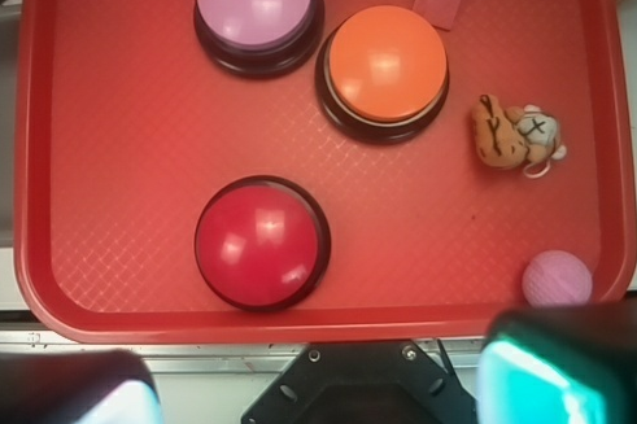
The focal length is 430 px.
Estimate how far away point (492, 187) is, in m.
0.289
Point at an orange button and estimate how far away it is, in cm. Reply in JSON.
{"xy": [388, 68], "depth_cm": 25.6}
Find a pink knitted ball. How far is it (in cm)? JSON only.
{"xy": [557, 279], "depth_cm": 25.2}
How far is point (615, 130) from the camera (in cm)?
27.9
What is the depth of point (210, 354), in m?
0.279
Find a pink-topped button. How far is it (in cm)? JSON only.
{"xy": [257, 0], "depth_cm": 25.6}
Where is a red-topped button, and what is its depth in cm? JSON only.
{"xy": [260, 243], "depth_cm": 24.9}
